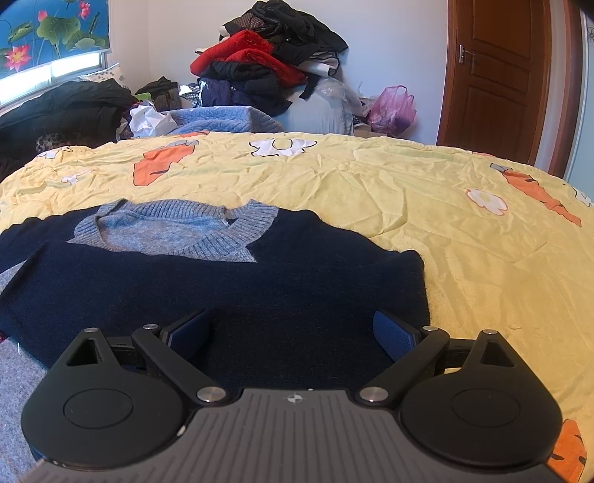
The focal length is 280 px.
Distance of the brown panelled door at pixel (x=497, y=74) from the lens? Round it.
51 inches
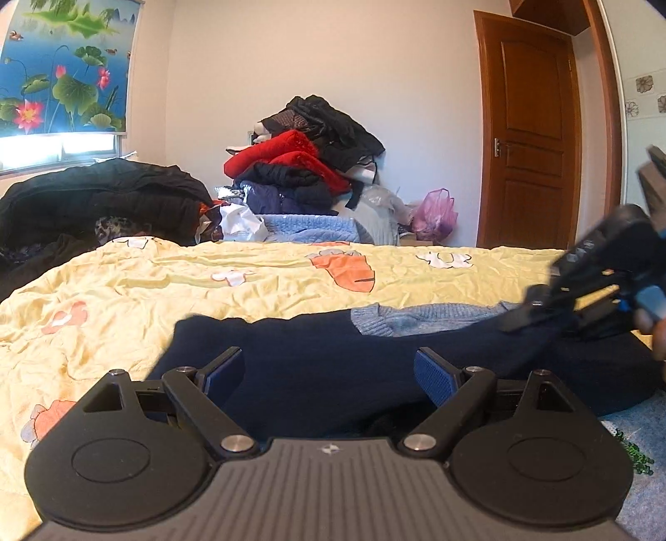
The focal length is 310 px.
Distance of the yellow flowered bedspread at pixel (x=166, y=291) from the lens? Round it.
14 inches
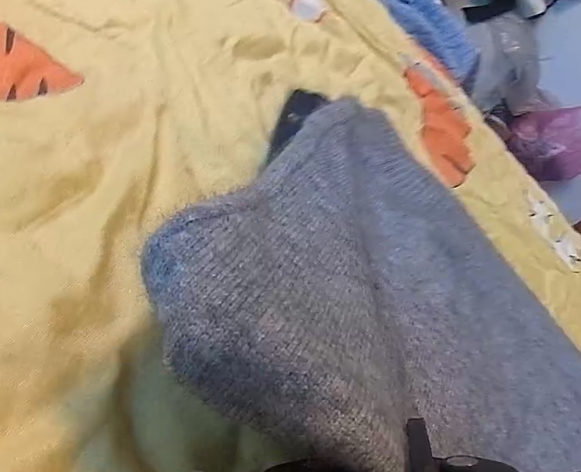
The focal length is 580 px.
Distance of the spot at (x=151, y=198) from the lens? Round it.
8 inches
